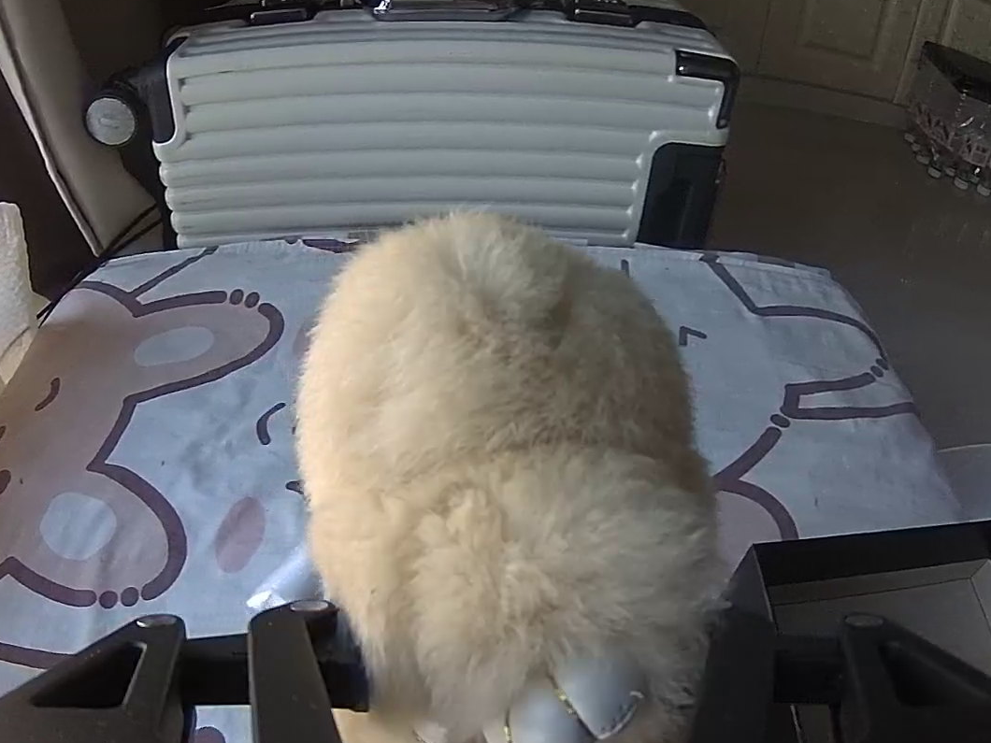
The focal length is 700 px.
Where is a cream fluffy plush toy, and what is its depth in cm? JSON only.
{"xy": [505, 476], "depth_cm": 10.1}
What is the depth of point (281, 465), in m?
0.42
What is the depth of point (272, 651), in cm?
8.6
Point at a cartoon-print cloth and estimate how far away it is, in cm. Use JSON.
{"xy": [126, 480], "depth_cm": 40.7}
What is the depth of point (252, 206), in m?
0.56
